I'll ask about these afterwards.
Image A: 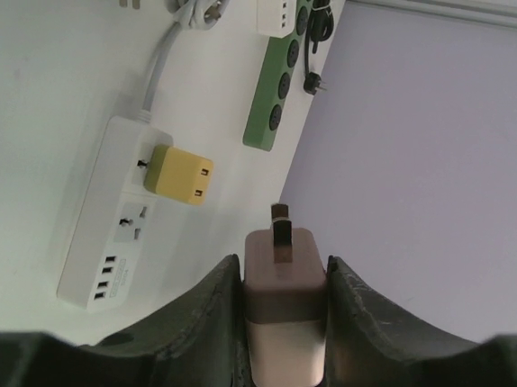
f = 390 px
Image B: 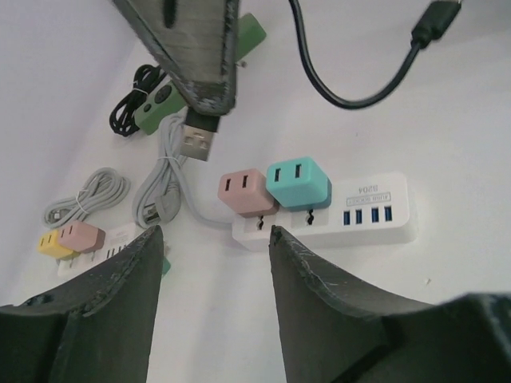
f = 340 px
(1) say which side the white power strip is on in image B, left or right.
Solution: Right.
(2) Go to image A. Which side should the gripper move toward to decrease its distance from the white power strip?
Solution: Left.
